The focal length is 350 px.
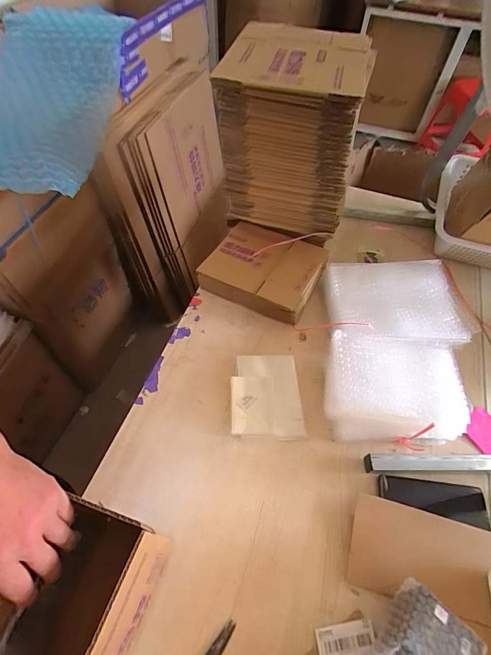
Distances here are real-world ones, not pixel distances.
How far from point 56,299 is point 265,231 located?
695mm

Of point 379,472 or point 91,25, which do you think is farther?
point 91,25

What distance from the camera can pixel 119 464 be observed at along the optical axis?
56.4cm

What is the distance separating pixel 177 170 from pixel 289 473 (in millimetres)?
1156

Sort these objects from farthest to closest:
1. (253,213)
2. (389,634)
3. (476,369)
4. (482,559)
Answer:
(253,213) → (476,369) → (482,559) → (389,634)

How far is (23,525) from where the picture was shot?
1.032ft

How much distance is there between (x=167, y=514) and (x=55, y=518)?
0.216 metres

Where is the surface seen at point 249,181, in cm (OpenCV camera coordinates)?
(0.8, -30.9, 75.0)

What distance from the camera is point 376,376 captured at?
0.571 meters

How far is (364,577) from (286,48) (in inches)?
34.90

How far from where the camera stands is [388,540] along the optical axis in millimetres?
519

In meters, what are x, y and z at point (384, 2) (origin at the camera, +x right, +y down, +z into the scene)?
(0.793, -1.851, 2.021)

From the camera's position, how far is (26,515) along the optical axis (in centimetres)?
31.8

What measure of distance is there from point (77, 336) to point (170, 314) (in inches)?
17.25

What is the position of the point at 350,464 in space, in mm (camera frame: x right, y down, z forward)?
(173, 225, 582)

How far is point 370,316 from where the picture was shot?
2.288 feet

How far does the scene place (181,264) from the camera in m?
1.479

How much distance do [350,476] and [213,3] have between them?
8.851 ft

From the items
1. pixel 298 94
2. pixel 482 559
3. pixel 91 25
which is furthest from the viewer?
pixel 91 25

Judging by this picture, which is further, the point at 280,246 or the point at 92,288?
the point at 92,288

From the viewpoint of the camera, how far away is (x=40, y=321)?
3.351ft

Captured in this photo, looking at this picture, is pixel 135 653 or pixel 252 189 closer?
pixel 135 653

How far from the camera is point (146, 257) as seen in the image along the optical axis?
1352mm
